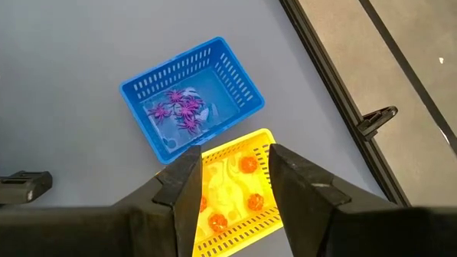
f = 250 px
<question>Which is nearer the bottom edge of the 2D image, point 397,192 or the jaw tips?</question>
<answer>point 397,192</answer>
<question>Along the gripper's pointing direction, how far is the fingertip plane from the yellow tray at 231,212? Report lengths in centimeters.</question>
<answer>17.0 cm</answer>
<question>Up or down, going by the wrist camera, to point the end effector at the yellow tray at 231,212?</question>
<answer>down</answer>
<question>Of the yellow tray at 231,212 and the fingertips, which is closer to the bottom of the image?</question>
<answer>the yellow tray at 231,212</answer>
